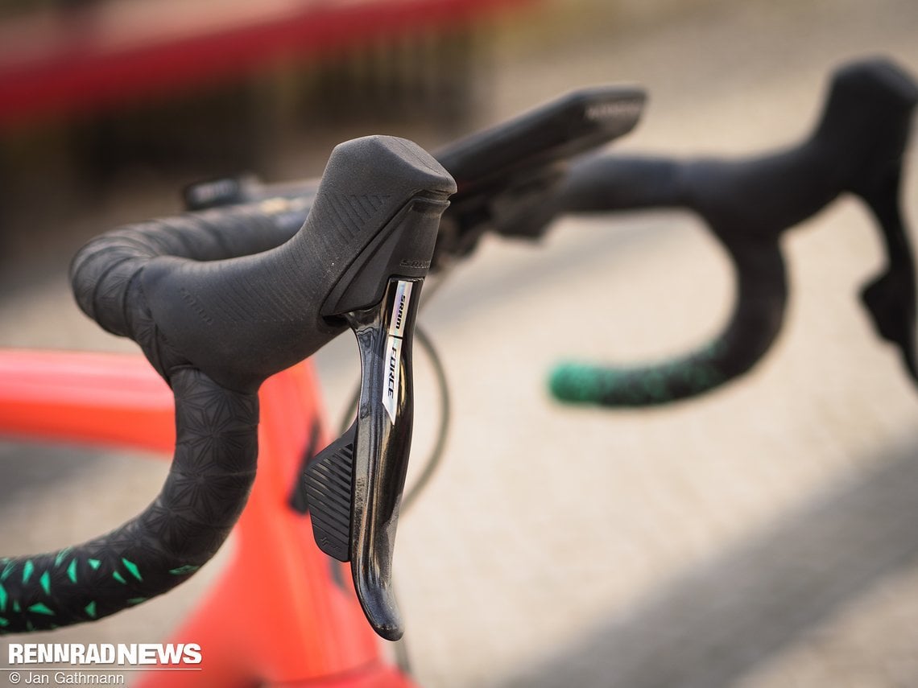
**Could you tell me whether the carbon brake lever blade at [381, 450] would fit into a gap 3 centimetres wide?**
yes

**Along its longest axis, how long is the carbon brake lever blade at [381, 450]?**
I'd put the carbon brake lever blade at [381, 450] at 12 centimetres.

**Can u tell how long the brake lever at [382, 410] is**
I'd guess 16 centimetres.

